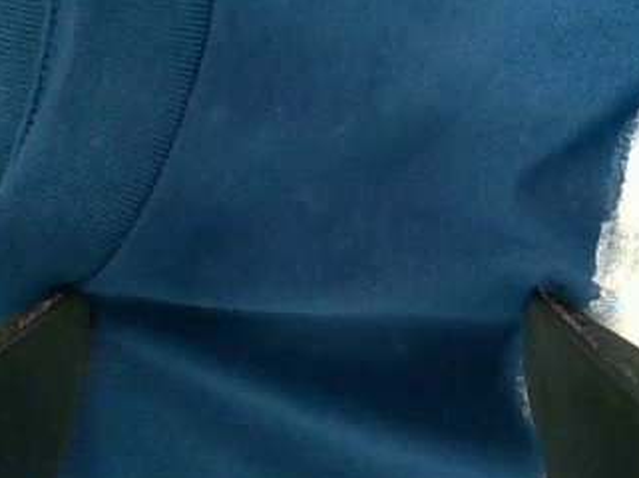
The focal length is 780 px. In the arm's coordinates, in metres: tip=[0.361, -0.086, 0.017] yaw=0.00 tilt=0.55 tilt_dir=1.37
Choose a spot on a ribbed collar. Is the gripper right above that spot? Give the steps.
Ribbed collar: at (136, 0)
Going straight down, the gripper lands at: (301, 311)
Error right in the picture ≈ -0.026 m
Error up in the picture ≈ 0.058 m
Picture right, in the arm's axes = (cos(yaw), sin(yaw)) = (cos(0.00), sin(0.00)) = (1.000, 0.000)
Picture up, in the arm's axes = (-sin(yaw), cos(yaw)) = (0.000, 1.000)
Move = error right · picture right + error up · picture up = -0.026 · (1.000, 0.000) + 0.058 · (0.000, 1.000) = (-0.026, 0.058) m
Goal = tip + move = (0.361, -0.086) + (-0.026, 0.058) = (0.335, -0.028) m
Length of the move = √((-0.026)² + 0.058²) = 0.064 m
Lined up (within 0.02 m)? 0.064 ≥ 0.02, so no
